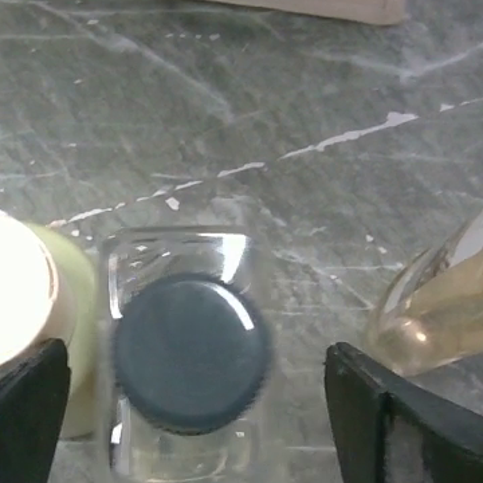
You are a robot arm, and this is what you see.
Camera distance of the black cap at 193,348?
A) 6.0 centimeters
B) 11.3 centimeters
B
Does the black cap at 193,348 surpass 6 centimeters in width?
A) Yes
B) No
B
